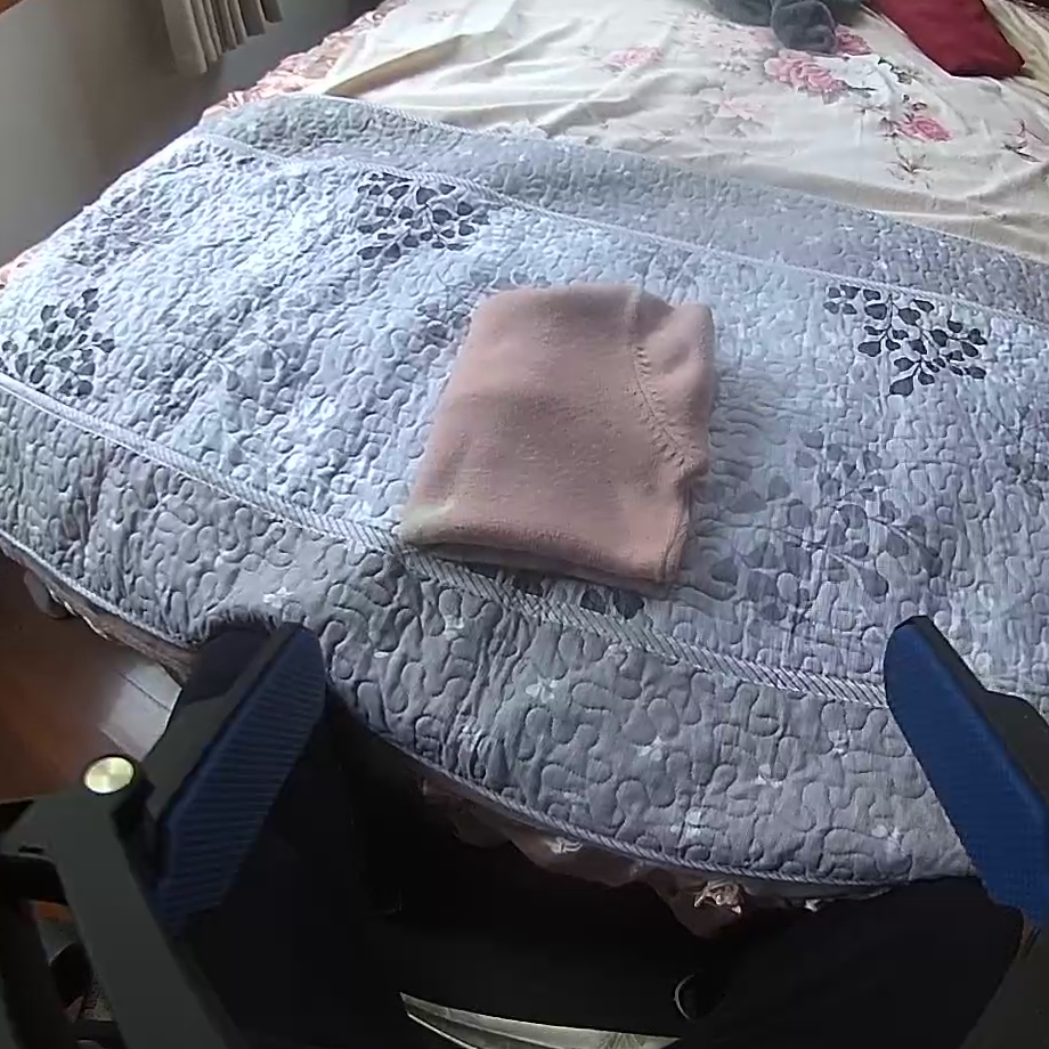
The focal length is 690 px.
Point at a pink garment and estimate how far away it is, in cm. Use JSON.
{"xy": [561, 457], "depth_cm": 53.0}
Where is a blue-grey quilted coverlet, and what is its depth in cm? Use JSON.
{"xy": [194, 396], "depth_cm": 57.9}
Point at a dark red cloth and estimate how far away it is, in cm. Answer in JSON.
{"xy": [948, 21], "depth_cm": 123.4}
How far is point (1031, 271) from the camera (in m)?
0.800
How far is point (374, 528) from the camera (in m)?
0.523
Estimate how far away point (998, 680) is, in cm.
46.5
